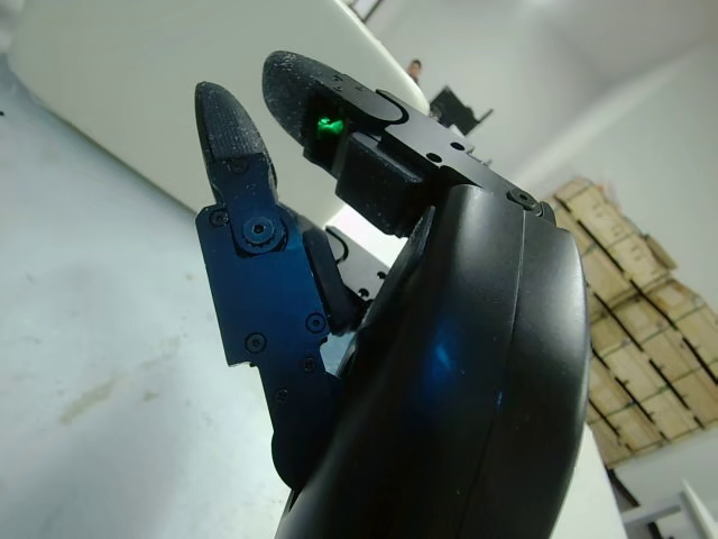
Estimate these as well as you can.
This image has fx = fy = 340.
Comparing the point at x=57, y=504 with the point at x=144, y=83, the object at greater depth is the point at x=144, y=83.
Of the point at x=68, y=75 and the point at x=260, y=265, the one farther from the camera is the point at x=68, y=75.
The photo places the point at x=116, y=142 at a depth of 0.232m.
